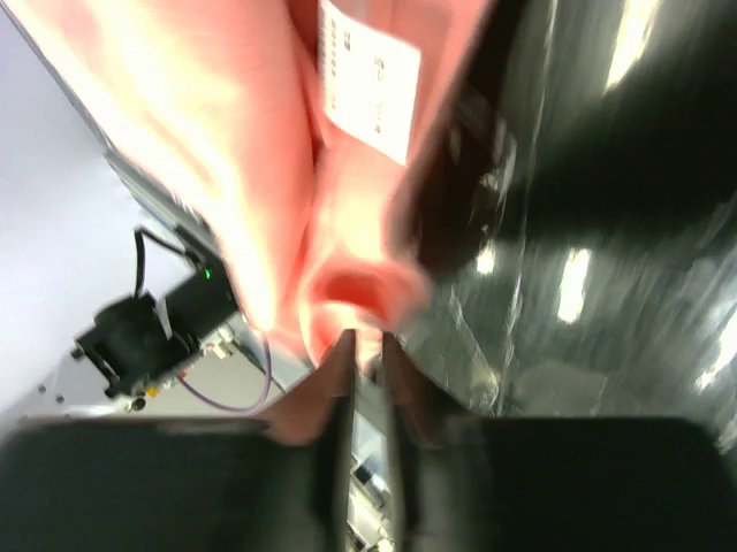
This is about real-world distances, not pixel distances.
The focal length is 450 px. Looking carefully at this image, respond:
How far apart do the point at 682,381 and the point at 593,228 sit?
46 millimetres

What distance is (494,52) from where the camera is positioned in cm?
8.7

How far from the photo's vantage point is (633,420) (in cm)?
3.4

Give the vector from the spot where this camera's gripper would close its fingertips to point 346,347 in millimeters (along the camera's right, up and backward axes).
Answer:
(-6, 1, 24)

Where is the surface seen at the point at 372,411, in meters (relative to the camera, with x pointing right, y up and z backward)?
(-0.001, -0.115, -0.397)

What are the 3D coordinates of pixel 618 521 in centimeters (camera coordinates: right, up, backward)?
(1.6, -1.6, -2.9)

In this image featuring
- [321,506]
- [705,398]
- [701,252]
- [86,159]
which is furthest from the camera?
[86,159]

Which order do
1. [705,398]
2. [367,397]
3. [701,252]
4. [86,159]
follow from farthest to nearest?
[86,159] → [367,397] → [705,398] → [701,252]

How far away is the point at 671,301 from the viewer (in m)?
0.095

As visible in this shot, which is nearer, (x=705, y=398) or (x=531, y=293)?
(x=705, y=398)

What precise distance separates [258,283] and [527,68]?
0.342 ft

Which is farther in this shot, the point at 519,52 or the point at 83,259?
the point at 83,259

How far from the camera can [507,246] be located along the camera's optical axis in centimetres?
12.3

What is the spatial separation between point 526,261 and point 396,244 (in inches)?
1.39

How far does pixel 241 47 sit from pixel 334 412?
7.9 cm

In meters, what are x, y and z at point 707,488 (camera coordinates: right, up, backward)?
(0.023, -0.014, -0.031)

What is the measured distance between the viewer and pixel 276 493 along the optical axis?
48mm

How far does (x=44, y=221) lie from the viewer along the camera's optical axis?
611mm

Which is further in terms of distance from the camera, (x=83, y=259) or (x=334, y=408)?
(x=83, y=259)

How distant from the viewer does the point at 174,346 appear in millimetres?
427

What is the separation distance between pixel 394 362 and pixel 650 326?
60 mm

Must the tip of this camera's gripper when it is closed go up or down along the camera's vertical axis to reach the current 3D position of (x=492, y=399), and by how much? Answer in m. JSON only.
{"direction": "down", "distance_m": 0.033}

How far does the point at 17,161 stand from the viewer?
0.554m

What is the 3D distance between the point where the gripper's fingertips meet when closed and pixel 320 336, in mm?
17

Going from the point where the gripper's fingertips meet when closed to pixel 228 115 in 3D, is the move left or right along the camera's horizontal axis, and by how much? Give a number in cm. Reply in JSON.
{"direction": "left", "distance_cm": 3.3}

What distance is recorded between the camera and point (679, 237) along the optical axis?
0.084 m
